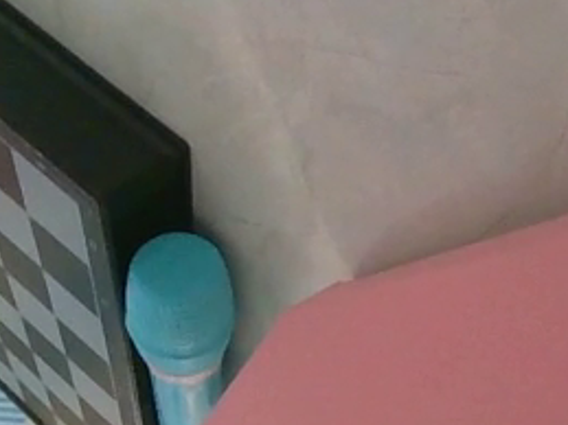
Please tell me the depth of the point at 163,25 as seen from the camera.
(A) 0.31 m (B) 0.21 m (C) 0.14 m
(A)
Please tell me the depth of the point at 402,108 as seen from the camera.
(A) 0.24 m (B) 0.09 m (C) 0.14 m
(A)
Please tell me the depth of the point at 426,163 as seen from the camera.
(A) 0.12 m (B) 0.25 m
(B)
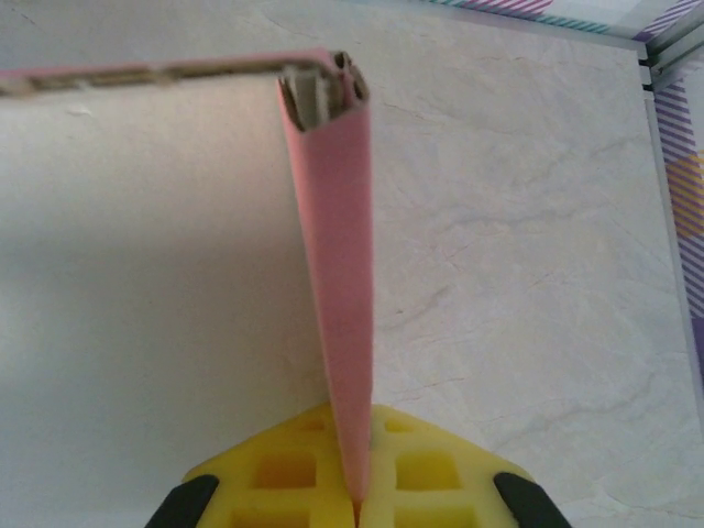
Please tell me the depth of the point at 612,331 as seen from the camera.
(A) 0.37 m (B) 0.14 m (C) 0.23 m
(A)
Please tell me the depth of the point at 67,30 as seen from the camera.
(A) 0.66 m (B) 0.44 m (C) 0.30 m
(C)
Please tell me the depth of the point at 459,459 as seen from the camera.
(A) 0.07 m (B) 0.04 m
(A)
